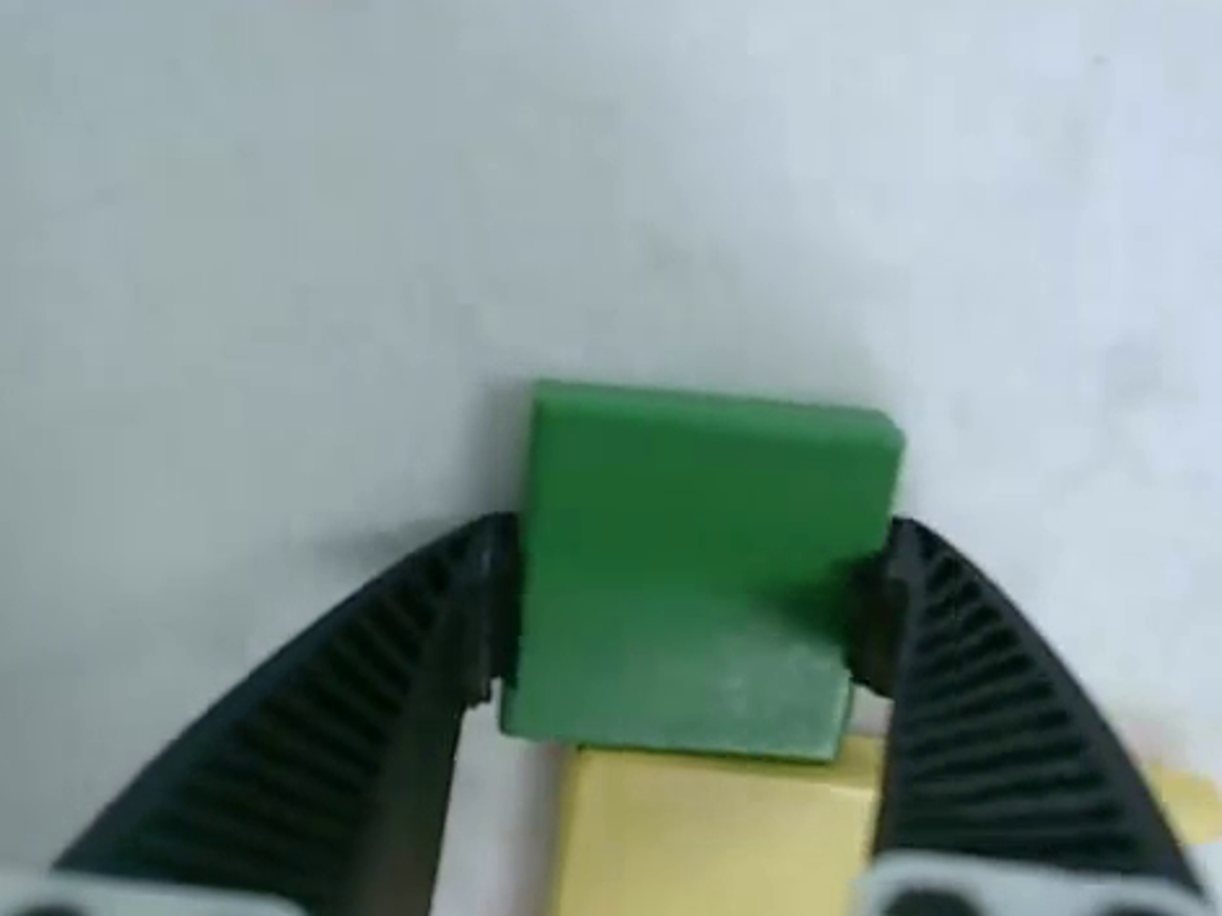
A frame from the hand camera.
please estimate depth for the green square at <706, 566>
~12.6 cm
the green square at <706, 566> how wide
~3.3 cm
